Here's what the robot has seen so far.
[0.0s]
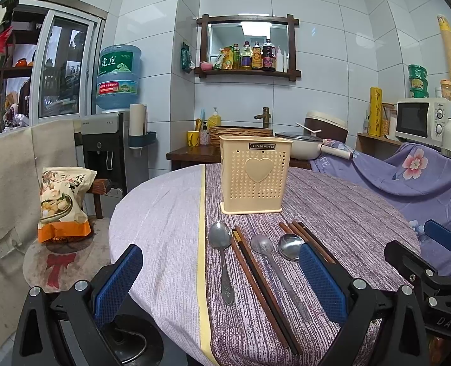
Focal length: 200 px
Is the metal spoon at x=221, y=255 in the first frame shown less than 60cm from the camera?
Yep

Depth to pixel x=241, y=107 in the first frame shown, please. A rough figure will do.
135cm

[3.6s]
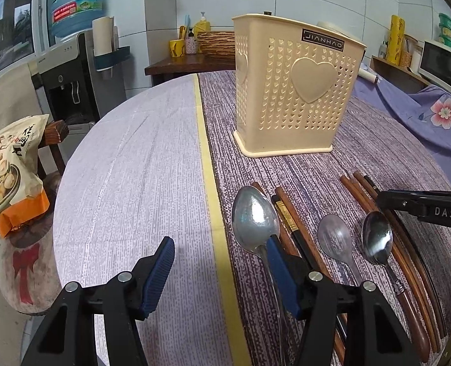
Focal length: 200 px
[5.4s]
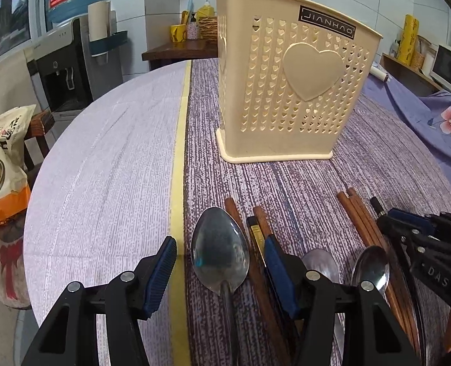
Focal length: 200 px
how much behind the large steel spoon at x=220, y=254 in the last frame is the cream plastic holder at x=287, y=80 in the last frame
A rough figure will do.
2cm

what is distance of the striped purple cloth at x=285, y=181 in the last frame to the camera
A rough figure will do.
18cm

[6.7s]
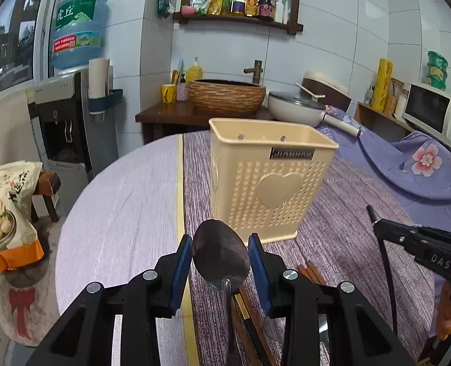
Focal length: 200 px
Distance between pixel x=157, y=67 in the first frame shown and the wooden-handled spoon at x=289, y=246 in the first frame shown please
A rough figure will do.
118cm

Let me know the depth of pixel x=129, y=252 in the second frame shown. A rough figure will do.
13cm

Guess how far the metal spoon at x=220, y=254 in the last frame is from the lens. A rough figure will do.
11cm

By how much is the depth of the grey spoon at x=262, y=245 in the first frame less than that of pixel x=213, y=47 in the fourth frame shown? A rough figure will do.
70cm

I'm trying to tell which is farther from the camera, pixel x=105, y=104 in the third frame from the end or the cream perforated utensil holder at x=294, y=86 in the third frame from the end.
Pixel x=105, y=104 in the third frame from the end

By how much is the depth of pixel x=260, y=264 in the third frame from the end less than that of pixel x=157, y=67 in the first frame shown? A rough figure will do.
84cm

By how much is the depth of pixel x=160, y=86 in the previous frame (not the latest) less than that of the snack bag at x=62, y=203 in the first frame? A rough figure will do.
8cm

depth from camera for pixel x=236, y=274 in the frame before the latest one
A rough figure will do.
11cm

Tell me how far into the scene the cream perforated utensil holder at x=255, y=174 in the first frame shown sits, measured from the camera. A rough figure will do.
38cm

